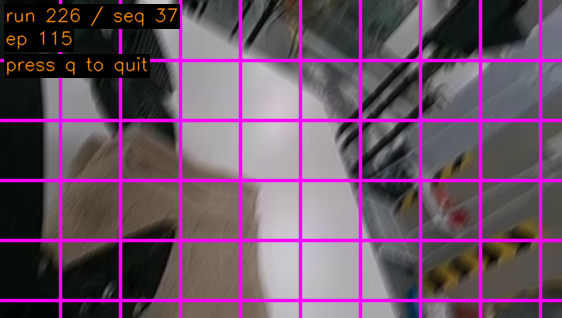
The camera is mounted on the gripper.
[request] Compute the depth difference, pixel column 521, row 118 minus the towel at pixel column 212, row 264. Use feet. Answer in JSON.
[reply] {"result_ft": 5.3}
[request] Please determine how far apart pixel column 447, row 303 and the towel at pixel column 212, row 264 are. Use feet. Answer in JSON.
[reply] {"result_ft": 6.5}
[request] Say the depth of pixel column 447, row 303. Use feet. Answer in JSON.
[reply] {"result_ft": 5.7}
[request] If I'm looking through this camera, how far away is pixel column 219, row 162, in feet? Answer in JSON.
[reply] {"result_ft": 1.3}
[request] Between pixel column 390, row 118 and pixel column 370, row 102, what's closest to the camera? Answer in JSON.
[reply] {"result": "pixel column 370, row 102"}
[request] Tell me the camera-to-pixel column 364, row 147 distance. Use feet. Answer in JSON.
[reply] {"result_ft": 10.3}
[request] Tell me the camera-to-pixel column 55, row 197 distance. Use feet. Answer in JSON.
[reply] {"result_ft": 0.8}
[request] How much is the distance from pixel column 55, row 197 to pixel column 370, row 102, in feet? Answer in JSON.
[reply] {"result_ft": 6.7}
